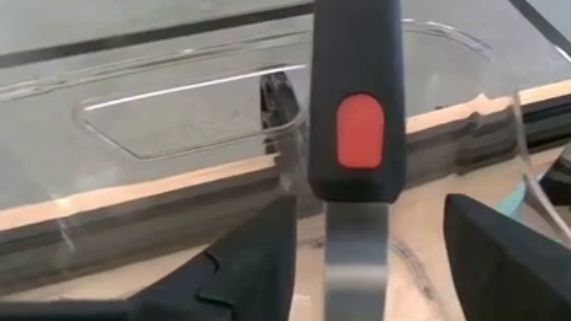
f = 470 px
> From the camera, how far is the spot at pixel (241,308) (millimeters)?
Roughly 64 millimeters from the viewpoint.
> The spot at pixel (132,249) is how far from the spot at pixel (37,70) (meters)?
About 1.700 meters.
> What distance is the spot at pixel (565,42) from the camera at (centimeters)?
Close to 163.8 centimeters.
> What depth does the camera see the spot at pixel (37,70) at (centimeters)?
Somewhere near 168.4 centimeters.
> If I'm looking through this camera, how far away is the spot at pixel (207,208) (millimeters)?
I'd estimate 224 millimeters.
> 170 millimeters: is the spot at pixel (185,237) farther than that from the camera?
Yep
